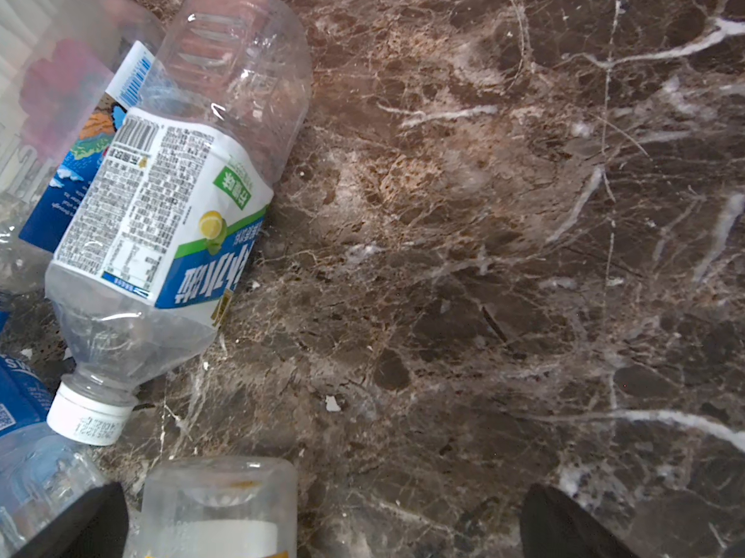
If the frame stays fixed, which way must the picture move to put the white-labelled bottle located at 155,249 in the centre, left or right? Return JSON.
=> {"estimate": "right"}
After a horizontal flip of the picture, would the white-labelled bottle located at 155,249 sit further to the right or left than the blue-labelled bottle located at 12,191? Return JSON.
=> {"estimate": "left"}
